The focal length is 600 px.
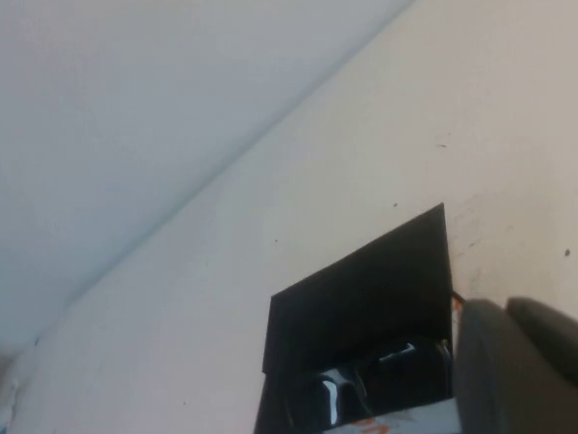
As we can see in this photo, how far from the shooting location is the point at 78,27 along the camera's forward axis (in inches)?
27.91

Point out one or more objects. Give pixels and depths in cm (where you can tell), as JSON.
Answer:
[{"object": "case", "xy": [358, 287], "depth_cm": 42.3}, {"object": "glasses", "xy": [383, 374]}]

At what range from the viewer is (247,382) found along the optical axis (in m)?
0.524

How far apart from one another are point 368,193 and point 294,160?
0.206 m

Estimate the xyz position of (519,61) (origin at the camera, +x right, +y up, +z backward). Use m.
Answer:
(0.184, 0.124, -0.491)

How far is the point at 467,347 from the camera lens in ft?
0.361

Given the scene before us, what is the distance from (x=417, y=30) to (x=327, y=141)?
157 mm

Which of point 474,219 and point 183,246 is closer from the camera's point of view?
point 474,219

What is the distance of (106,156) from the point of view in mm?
850

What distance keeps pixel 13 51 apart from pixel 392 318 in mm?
588

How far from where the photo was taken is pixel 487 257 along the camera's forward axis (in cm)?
39.3

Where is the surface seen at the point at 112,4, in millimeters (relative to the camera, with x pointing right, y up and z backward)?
(-201, 243, -693)

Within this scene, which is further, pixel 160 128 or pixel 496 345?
pixel 160 128

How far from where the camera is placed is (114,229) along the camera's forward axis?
959 millimetres

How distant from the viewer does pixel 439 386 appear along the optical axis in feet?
1.063

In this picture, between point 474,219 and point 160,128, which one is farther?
point 160,128

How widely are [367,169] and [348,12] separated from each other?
242mm

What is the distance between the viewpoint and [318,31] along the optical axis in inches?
29.06
